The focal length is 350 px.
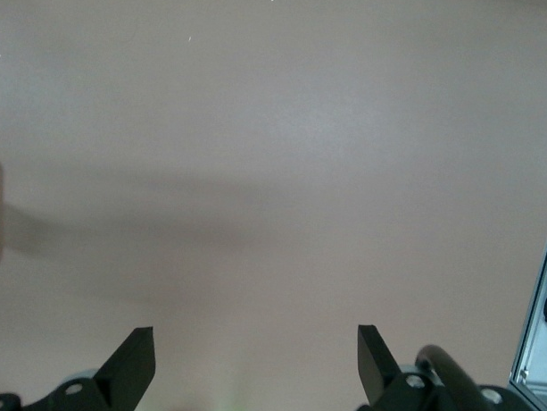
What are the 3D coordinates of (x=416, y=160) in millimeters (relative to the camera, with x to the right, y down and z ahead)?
(268, -85, 641)

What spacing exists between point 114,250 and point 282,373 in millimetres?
417

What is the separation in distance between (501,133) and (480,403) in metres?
0.685

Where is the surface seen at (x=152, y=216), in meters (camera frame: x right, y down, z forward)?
(-0.228, 0.021, 0.653)

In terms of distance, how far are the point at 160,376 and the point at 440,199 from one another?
2.175 feet

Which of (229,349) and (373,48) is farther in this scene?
(229,349)

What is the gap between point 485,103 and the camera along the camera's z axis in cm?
62.5

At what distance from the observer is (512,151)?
25.22 inches

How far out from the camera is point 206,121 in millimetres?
626

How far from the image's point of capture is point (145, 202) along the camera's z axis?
649 millimetres

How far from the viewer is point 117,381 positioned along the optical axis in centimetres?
11.6

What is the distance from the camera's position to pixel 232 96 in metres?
0.619

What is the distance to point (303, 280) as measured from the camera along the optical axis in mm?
677

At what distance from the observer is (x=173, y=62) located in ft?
1.998

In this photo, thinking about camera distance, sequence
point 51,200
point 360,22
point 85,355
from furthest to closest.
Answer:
point 85,355, point 51,200, point 360,22

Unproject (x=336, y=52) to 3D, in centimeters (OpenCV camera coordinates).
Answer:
(11.3, -27.2, 60.9)

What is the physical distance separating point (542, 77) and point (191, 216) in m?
0.696

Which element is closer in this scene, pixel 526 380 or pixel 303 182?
pixel 303 182

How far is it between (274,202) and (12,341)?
0.594 metres

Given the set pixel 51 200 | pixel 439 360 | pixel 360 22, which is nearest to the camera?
pixel 439 360

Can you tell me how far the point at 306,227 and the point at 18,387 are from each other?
2.203 feet

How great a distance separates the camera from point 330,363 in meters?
0.707
